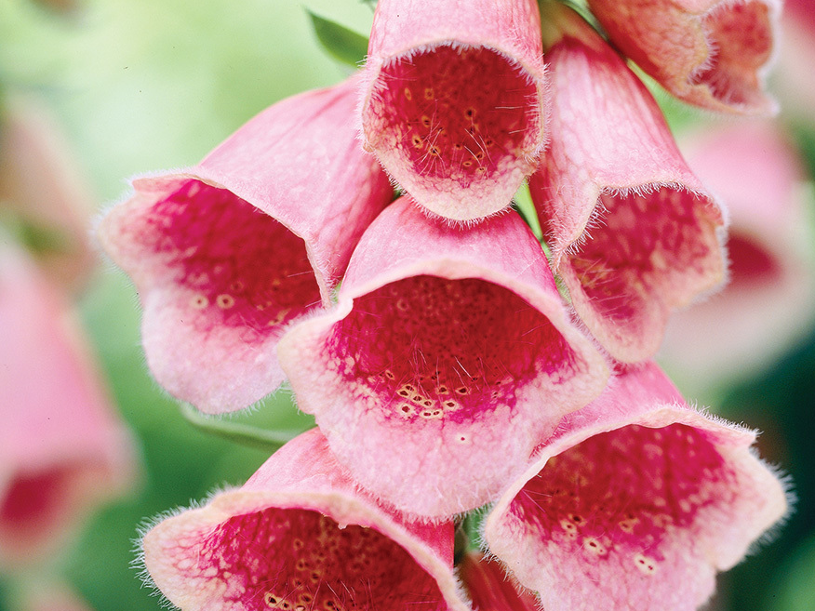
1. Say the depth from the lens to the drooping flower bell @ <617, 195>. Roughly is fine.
0.23 meters.
